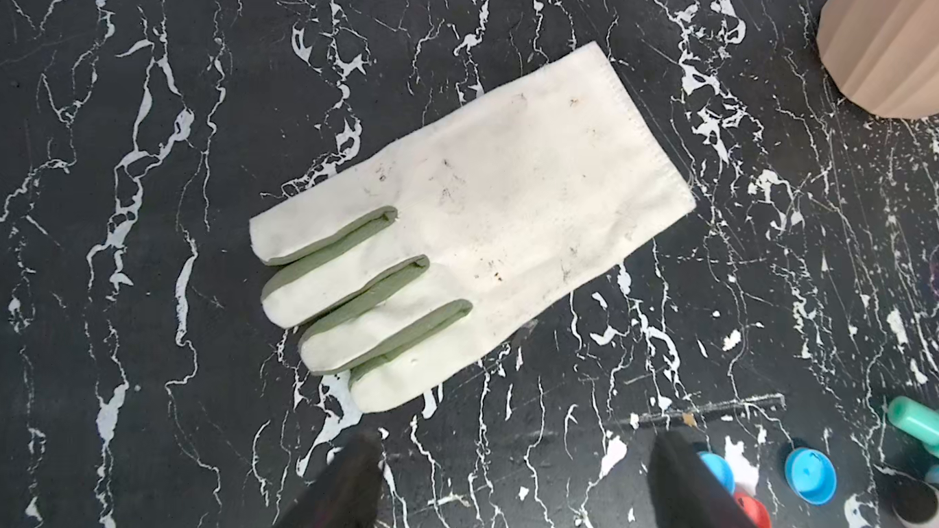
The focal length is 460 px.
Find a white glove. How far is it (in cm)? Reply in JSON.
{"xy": [435, 245], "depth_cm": 27.9}
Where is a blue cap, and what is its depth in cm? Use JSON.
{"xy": [811, 474], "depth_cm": 26.9}
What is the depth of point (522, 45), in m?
0.327
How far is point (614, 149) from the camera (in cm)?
30.5
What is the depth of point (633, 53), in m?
0.332
